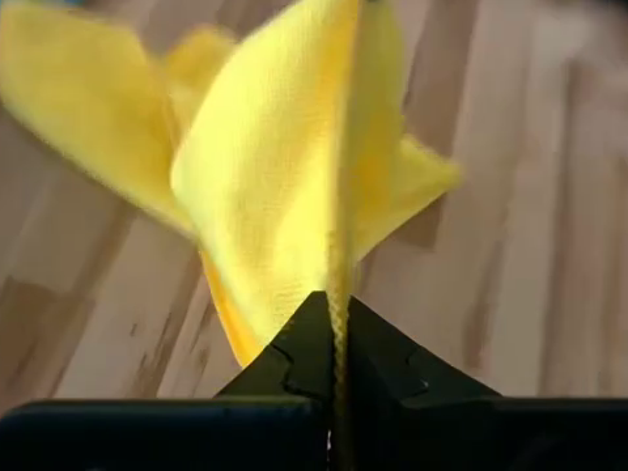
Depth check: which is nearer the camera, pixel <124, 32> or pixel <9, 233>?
pixel <9, 233>
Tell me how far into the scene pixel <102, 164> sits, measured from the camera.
224 millimetres
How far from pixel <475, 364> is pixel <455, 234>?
84 millimetres
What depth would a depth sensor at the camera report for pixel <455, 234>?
287 millimetres
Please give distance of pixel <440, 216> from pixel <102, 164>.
210 millimetres
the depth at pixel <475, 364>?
265 millimetres
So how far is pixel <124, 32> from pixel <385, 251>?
203 millimetres
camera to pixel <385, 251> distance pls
268 millimetres
